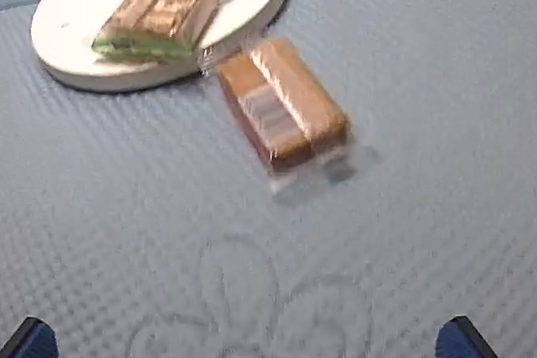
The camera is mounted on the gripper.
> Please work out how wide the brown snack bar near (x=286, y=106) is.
I'd estimate 3.9 cm.
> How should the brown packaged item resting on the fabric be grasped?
Gently, across its narrower sides
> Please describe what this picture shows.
A brown block in clear plastic wrapping lies on a textured grey-blue fabric surface, near a white rounded object with a brown and green package on it, while two dark gripper tips are visible at the lower corners.
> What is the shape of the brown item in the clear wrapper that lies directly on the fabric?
A rectangular block
